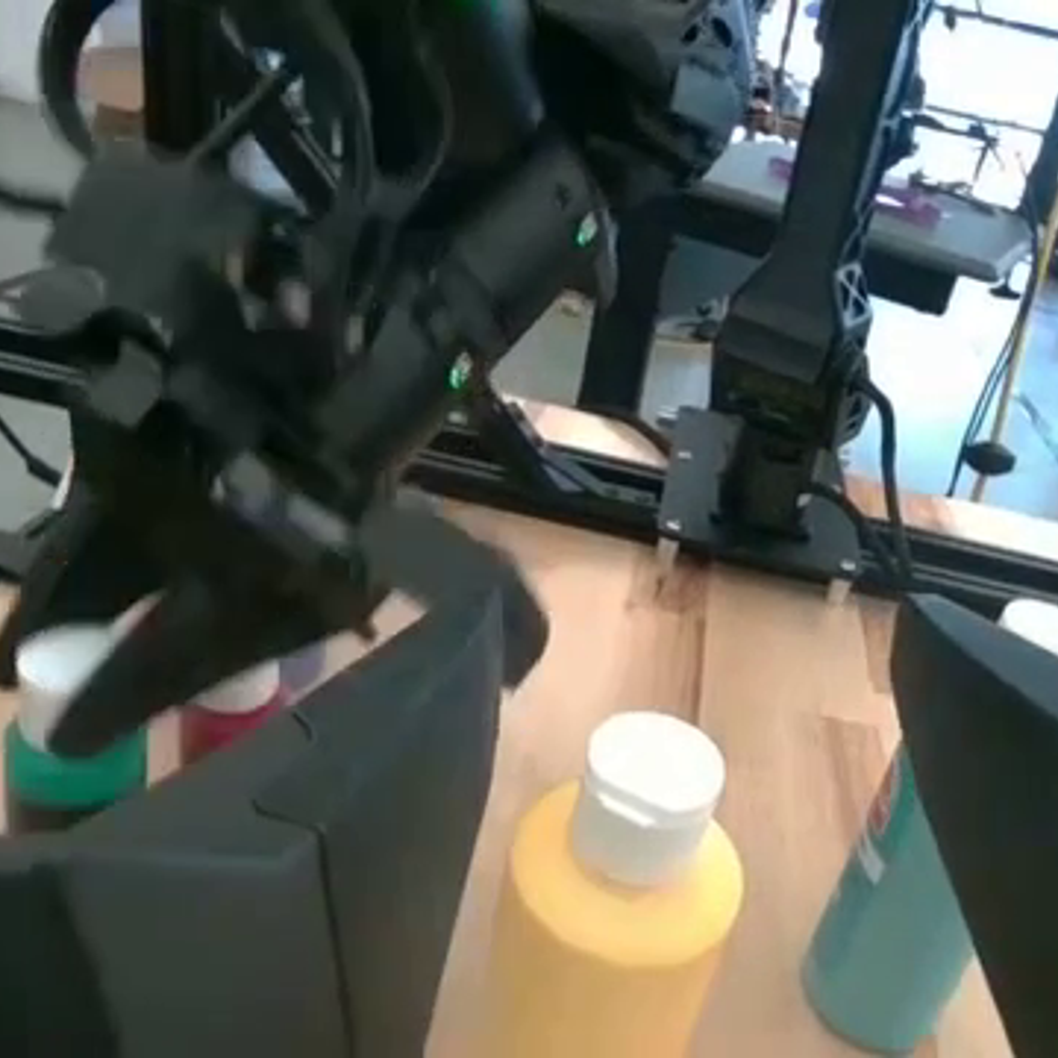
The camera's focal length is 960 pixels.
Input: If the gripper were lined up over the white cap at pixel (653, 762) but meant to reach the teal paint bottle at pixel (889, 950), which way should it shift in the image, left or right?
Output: right
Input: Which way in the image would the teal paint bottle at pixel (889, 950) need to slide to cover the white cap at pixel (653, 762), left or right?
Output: left
